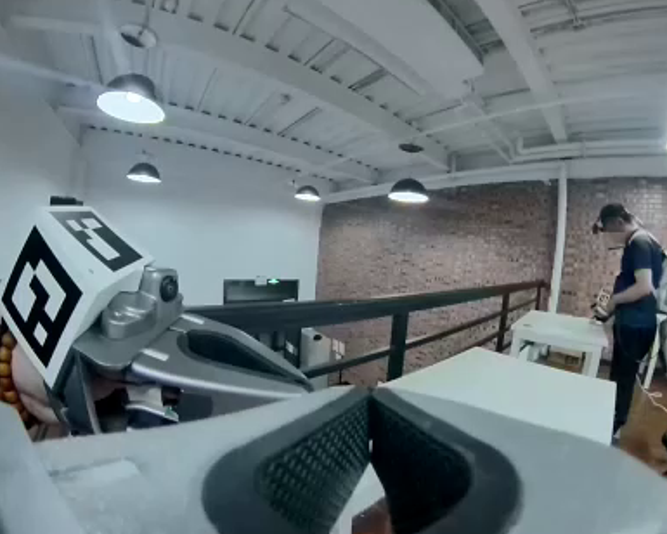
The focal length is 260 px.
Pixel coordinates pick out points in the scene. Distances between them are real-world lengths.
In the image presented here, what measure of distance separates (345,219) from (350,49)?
4107 mm

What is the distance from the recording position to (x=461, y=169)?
3.678 metres

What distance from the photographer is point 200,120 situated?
10.692 ft

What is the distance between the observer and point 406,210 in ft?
14.867

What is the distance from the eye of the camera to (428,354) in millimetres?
3951

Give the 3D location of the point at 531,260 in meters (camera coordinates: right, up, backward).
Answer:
(2.541, 0.059, -2.822)

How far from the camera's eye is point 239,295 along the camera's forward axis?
5652 millimetres

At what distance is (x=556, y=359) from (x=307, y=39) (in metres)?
4.048

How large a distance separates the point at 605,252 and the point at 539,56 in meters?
2.265

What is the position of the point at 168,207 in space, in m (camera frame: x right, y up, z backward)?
(-3.056, 1.062, -4.482)

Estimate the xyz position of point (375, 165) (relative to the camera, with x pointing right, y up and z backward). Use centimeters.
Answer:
(77.4, 196.5, -480.7)

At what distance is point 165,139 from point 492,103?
522.9cm

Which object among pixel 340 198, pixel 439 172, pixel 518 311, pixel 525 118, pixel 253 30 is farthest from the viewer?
pixel 340 198

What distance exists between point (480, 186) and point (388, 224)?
1874mm

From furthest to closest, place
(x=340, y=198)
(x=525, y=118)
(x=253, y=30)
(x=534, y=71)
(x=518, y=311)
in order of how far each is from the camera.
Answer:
(x=340, y=198), (x=518, y=311), (x=525, y=118), (x=253, y=30), (x=534, y=71)

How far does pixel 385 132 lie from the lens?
286.1 cm

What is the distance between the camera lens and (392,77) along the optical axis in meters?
2.183

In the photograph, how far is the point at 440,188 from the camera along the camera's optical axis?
3885 millimetres

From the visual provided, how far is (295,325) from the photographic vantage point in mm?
763

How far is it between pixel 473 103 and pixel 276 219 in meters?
4.526

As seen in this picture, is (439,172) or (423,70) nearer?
(423,70)

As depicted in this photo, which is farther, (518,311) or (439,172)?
(439,172)
